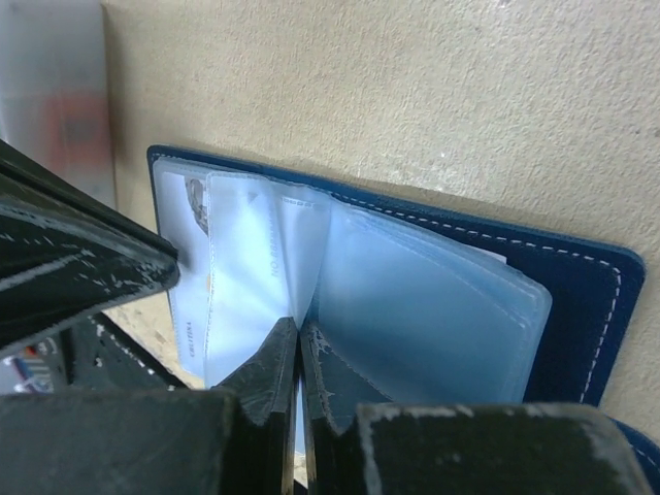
[request] Kindly provide the distance between point (152, 100) and point (306, 190). In millimetres, please. Roughly is fine. Just the number.
[reply] 83
[request] Camera distance of point (168, 264)? In millimetres, please. Roughly is fine. Just the number.
[reply] 152
[request] Which of point (306, 190) or point (152, 100) is the shorter distance from the camera?
[reply] point (306, 190)
[request] Which object, point (382, 257) or point (567, 294), has more distance to the camera?
[reply] point (382, 257)
[request] Distance from camera to point (607, 292): does it exceed 45 millimetres? (yes/no)
[reply] Yes.
[request] How far is point (382, 257) to point (567, 294)? In millimetres, please. Roughly is fine. Just the number.
[reply] 42
[request] In three-dimensional space, how far apart are point (449, 370) and point (607, 292)? In millimetres, please. Roughly is fine. Just the number.
[reply] 39
[request] How far off is point (449, 370) from whoever took this picture? In millimetres, please. Roughly is fine. Just the number.
[reply] 111
